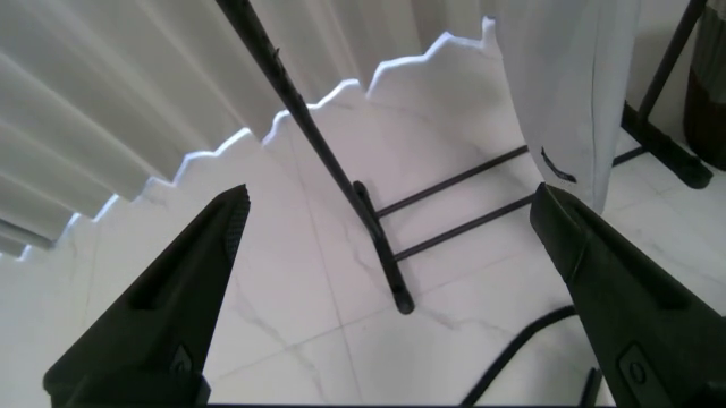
**From this vantage point, how far off is the spot at pixel (36,188) in centimeters?**
About 119.6 cm.

**From this vantage point, how far off is the spot at pixel (84,109) in centimeters?**
About 104.7 cm.

**From this vantage point, how far off is the spot at pixel (580,355) in centimeters?**
About 72.8 cm.

**From this vantage point, how far off is the spot at pixel (270,190) in centimeters?**
About 121.2 cm.

**From this vantage point, how far off is the spot at pixel (424,205) in centimeters?**
About 101.6 cm.

**From this vantage point, how far off is the spot at pixel (152,197) in centimeters?**
About 134.9 cm.

**Depth reading at the spot at pixel (503,309) in centimeters?**
About 81.7 cm.

